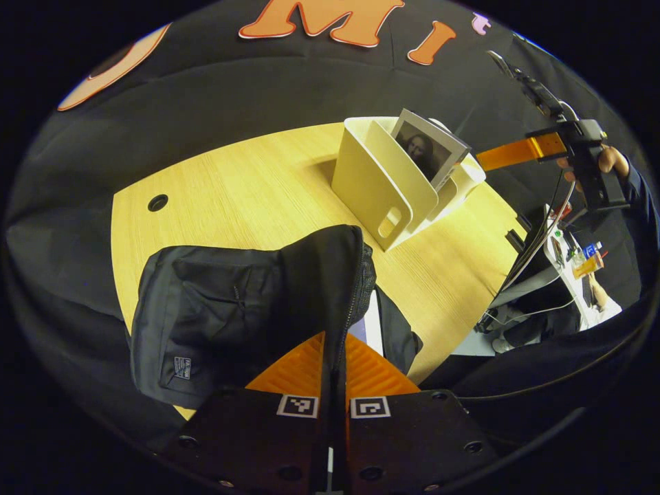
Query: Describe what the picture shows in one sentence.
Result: A fisheye view shows a gripper with orange fingers at a black bag on a light wooden table, with a cream file holder containing a dark-covered book or picture behind it and a second gripper device held at the right.
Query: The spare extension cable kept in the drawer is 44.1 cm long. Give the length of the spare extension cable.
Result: 44.1 cm
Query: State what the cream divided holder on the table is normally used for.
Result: Storing books or documents upright
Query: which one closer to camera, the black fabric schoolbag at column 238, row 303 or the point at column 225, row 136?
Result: black fabric schoolbag at column 238, row 303
